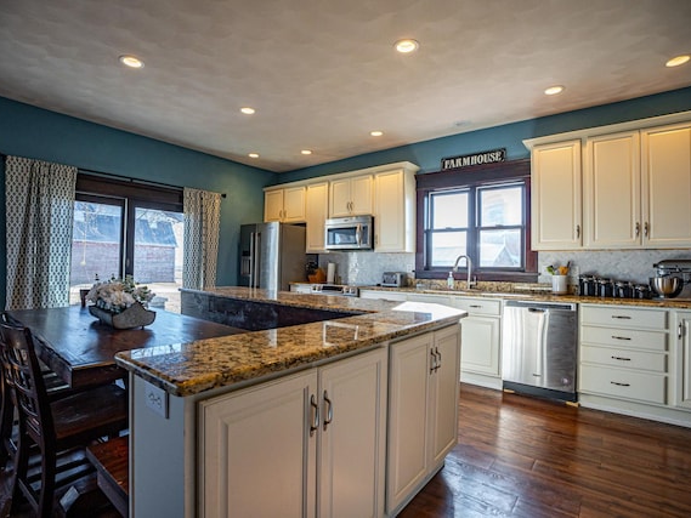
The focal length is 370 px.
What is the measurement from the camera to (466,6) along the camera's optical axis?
2165mm

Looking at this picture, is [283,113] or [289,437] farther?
[283,113]

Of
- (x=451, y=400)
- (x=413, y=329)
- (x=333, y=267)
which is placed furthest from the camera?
(x=333, y=267)

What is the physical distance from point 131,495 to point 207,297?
220 cm

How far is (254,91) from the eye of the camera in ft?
10.8

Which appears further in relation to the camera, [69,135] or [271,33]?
[69,135]

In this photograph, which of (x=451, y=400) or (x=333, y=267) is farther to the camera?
(x=333, y=267)

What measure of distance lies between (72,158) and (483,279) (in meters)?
4.74

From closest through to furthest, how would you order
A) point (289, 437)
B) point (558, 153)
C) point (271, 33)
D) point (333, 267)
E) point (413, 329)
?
1. point (289, 437)
2. point (413, 329)
3. point (271, 33)
4. point (558, 153)
5. point (333, 267)

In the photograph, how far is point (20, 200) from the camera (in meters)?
3.54

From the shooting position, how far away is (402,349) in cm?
158

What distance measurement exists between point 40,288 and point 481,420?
431 cm

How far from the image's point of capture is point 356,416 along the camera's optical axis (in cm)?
135

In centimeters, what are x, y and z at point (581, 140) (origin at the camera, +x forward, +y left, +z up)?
(340, -215, 109)

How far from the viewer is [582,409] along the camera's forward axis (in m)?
3.08

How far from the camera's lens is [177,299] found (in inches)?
194

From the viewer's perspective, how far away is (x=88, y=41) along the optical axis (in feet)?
8.32

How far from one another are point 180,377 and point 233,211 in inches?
199

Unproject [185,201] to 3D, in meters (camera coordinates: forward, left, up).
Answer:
(4.88, 2.15, 0.76)

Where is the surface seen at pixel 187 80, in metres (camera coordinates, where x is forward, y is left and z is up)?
(3.10, 1.35, 1.52)

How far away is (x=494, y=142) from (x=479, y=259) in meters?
1.32

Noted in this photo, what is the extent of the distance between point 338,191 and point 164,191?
2.29 meters

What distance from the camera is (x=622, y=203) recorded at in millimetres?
3222
